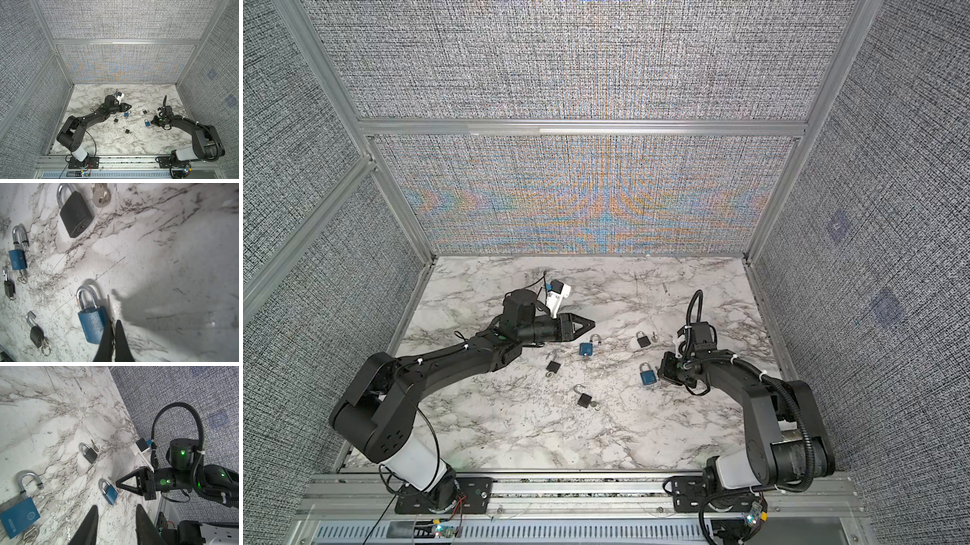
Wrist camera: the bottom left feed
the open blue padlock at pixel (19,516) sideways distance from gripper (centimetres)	13 left
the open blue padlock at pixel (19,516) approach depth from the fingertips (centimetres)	4
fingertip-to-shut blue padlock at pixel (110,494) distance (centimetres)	22
